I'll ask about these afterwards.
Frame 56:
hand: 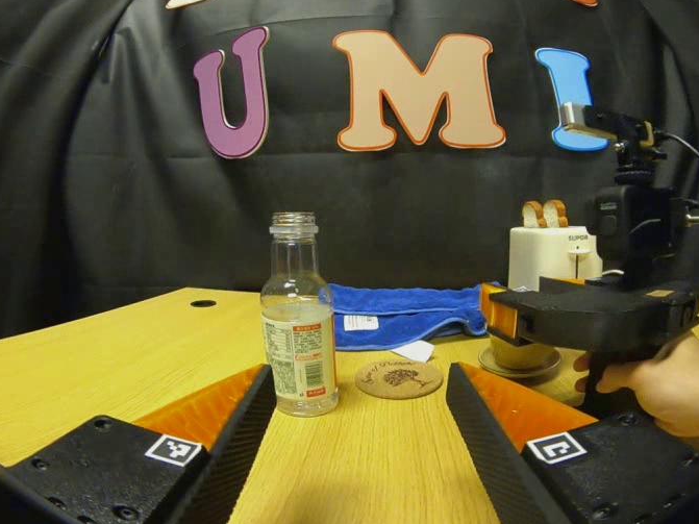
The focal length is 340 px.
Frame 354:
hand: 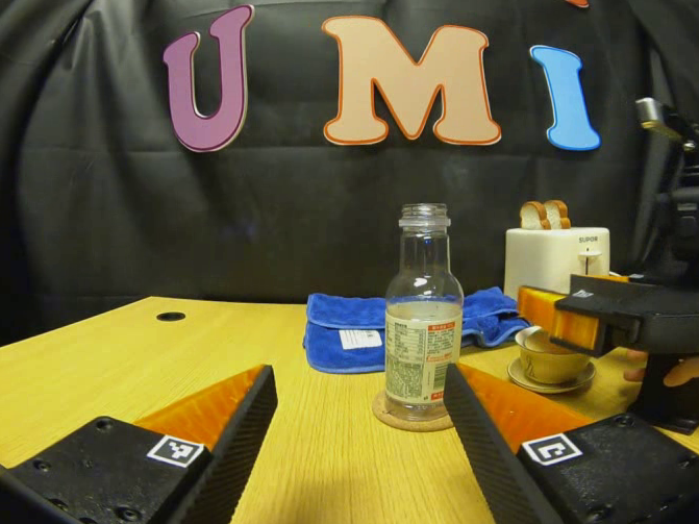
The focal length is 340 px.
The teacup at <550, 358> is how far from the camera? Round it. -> Around 25 cm.
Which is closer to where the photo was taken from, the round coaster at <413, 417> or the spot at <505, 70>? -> The round coaster at <413, 417>, by the look of it.
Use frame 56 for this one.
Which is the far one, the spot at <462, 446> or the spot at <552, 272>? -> The spot at <552, 272>, it's more distant.
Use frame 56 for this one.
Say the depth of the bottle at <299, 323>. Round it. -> 25 cm or so.
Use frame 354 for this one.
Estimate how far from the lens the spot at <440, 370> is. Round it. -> The spot at <440, 370> sits about 25 cm away.
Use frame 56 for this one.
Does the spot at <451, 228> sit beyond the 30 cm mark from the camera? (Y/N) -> Y.
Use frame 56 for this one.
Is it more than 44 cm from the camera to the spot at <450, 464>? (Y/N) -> N.
